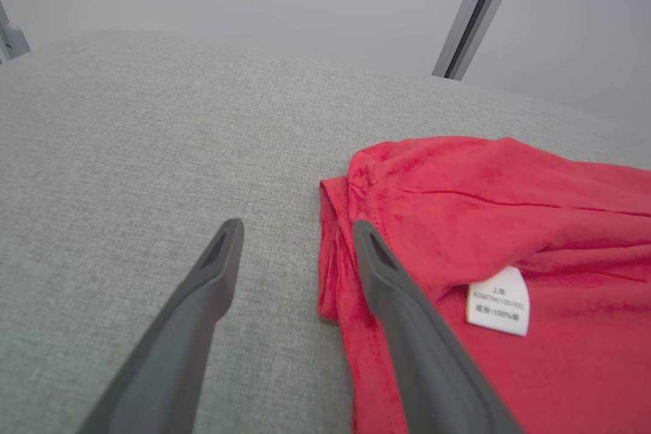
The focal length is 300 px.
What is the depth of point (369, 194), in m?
0.159
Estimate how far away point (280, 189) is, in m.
0.172
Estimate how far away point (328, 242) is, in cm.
14.9
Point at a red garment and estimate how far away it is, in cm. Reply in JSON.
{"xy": [479, 205], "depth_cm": 16.1}
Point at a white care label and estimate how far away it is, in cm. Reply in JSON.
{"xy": [498, 296], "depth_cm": 12.5}
